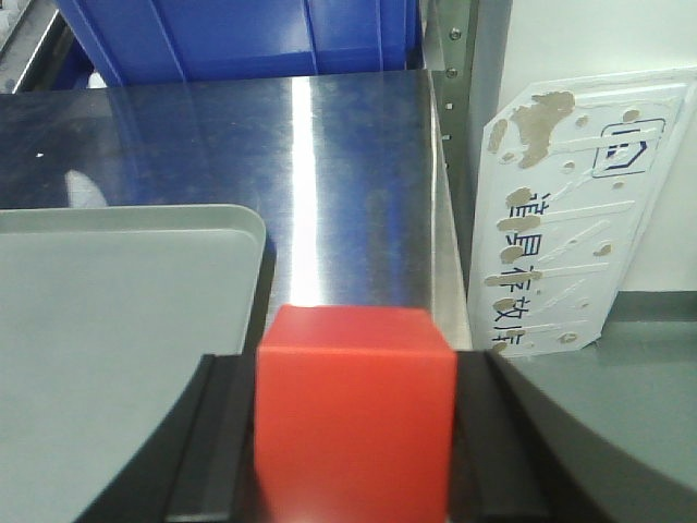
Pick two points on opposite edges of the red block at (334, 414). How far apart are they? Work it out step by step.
Real size ≈ 3.3 cm
Edges: (255, 414), (453, 414)
Size in pixels = 453 − 255 = 198 px
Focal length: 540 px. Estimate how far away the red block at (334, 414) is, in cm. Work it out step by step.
Depth = focal length × real size ÷ size in pixels = 540 × 3.3 ÷ 198 = 9.0 cm
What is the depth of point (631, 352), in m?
1.17
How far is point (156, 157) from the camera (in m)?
0.46
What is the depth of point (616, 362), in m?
1.16
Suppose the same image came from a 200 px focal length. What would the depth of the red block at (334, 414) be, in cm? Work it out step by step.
Depth = focal length × real size ÷ size in pixels = 200 × 3.3 ÷ 198 = 3.3 cm
